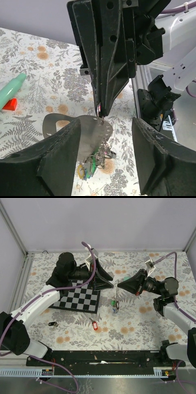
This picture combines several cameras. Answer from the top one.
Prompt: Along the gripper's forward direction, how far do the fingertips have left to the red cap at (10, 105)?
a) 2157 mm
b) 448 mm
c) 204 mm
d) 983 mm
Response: c)

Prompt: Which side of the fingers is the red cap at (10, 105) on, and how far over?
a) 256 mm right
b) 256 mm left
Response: b)

